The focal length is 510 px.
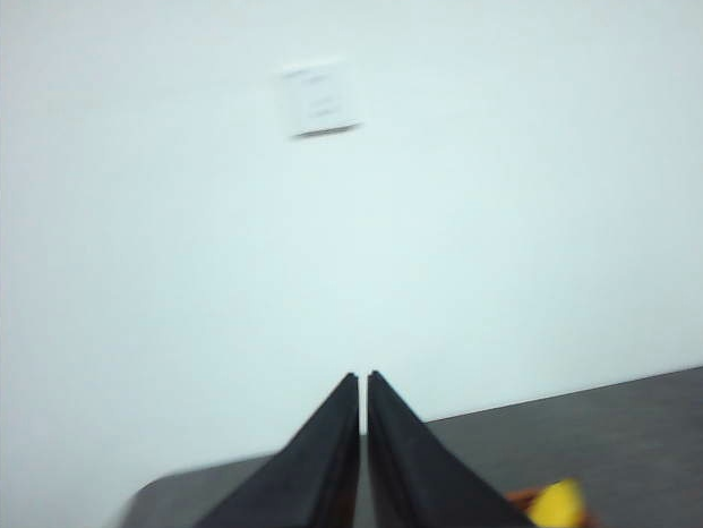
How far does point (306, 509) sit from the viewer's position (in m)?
0.071

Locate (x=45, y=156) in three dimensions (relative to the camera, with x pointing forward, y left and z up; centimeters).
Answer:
(68.6, 39.9, 14.0)

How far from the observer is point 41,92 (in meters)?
0.680

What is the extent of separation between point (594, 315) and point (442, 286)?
0.864 ft

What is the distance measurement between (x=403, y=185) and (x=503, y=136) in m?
0.165

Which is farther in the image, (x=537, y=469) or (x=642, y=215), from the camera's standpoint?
(x=642, y=215)

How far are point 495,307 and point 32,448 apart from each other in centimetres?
69.1

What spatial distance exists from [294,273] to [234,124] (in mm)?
222

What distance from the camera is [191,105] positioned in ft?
2.294

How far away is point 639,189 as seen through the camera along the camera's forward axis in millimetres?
799

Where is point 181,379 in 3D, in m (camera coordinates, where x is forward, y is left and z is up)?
(0.740, 0.241, -0.164)

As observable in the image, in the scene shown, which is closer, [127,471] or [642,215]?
[127,471]

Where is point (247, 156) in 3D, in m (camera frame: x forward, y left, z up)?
(0.716, 0.144, 0.148)

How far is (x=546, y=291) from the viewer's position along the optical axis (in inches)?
31.52

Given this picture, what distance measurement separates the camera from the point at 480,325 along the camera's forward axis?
2.605ft

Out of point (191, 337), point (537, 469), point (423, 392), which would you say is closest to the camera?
point (537, 469)

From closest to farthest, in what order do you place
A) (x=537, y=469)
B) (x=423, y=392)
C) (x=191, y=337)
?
(x=537, y=469), (x=191, y=337), (x=423, y=392)

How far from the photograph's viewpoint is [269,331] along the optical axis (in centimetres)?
74.7

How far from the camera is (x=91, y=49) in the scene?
0.684 metres

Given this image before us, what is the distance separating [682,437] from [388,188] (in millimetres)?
518

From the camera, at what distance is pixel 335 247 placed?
744 mm

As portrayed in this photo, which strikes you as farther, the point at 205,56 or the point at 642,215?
the point at 642,215

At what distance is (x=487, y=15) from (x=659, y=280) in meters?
0.499
